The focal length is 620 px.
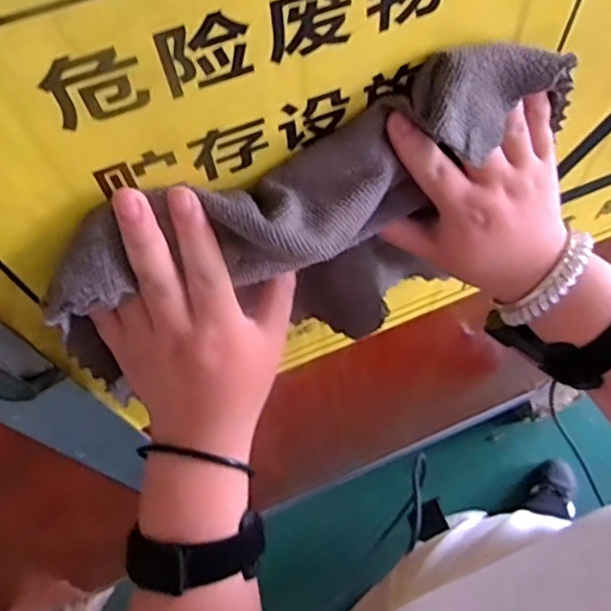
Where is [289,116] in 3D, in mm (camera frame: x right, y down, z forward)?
(-6, -79, 252)

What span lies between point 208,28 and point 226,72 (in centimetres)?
2.2

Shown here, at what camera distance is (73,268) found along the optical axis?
0.260 m

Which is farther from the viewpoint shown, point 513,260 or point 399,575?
point 399,575

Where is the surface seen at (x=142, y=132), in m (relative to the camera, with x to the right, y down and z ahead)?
(-0.061, -0.065, 0.230)

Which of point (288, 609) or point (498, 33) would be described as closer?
point (498, 33)

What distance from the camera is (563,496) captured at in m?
1.351

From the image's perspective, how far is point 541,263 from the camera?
345 millimetres

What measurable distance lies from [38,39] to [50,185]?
2.63 inches

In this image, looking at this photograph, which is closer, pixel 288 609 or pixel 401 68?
pixel 401 68

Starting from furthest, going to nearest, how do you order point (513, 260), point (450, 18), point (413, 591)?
point (413, 591), point (513, 260), point (450, 18)

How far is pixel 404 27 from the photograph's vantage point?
0.758ft

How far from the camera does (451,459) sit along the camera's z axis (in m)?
1.477

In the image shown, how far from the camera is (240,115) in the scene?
0.795ft

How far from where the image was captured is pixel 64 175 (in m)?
0.234

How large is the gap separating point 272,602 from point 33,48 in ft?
3.509

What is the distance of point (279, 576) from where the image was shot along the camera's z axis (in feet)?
3.630

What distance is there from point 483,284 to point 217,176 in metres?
0.170

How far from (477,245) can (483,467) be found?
123.3cm

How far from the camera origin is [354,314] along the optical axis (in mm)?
393

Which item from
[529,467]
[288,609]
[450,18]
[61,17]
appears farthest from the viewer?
[529,467]

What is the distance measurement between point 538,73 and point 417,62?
0.054 m

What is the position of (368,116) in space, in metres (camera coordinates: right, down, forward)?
(0.028, -0.082, 0.264)
